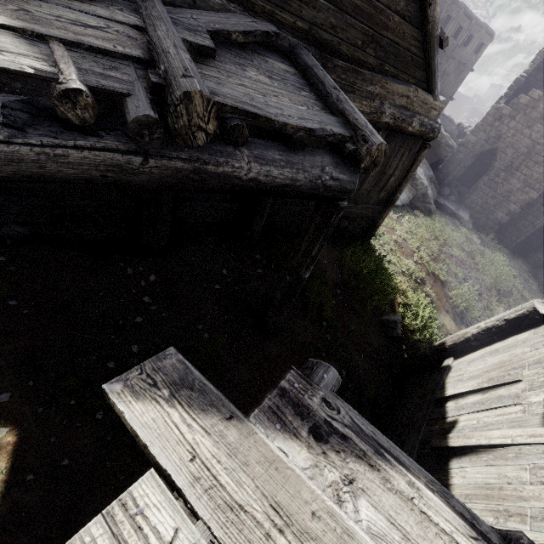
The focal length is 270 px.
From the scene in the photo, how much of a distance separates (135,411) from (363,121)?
380 cm

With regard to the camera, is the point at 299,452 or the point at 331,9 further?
the point at 331,9

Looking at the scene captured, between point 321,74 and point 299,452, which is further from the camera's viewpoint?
point 321,74

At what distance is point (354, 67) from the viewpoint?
4.87m

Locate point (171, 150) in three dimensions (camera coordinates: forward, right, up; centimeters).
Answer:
(229, -85, 102)

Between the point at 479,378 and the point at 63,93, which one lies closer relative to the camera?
the point at 63,93

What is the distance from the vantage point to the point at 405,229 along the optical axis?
12.6 m

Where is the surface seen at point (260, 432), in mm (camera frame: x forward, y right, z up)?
(1606, -68, -946)

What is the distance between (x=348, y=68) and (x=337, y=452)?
576cm

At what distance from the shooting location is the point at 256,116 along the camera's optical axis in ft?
8.48

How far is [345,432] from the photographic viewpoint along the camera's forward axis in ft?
5.62

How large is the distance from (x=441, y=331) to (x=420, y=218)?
777cm

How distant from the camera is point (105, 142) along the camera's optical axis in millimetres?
2025

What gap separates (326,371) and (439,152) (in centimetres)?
2221

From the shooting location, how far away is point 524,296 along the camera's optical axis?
15.1 m

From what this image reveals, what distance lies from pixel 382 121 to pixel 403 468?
6.29 metres

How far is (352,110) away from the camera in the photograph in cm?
350

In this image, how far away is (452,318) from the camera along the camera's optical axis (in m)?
9.92

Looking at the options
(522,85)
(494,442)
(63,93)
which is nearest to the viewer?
(63,93)

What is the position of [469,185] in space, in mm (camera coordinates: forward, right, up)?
(24391, 17721, 7736)

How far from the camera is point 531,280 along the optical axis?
58.0 ft

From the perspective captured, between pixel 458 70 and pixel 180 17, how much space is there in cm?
3739

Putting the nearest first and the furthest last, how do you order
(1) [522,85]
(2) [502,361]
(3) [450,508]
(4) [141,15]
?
(3) [450,508], (4) [141,15], (2) [502,361], (1) [522,85]
